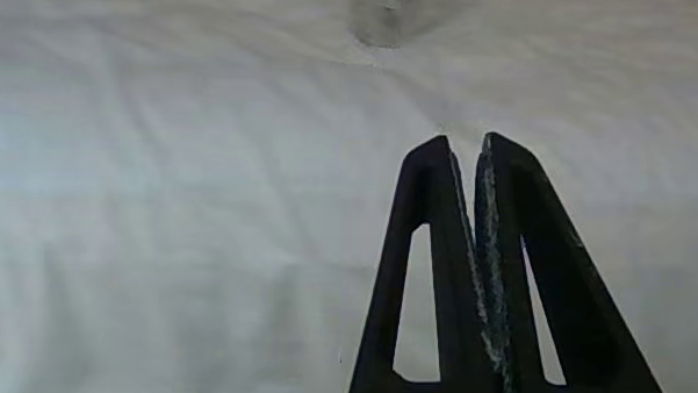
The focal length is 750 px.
Q1. What's the camera's distance to the duvet at (21,174)?
[a] 594 millimetres
[b] 117 millimetres
[c] 201 millimetres
[d] 346 millimetres
A1. [a] 594 millimetres

Q2. What's the camera's distance to the spot at pixel (612,135)?
[a] 900 millimetres
[b] 590 millimetres
A2. [b] 590 millimetres

Q3. What's the camera's distance to the spot at pixel (162,163)?
[a] 269 millimetres
[b] 592 millimetres
A3. [b] 592 millimetres

Q4. What's the camera's distance to the spot at pixel (654,204)?
[a] 2251 millimetres
[b] 563 millimetres
[c] 282 millimetres
[d] 1126 millimetres
A4. [b] 563 millimetres

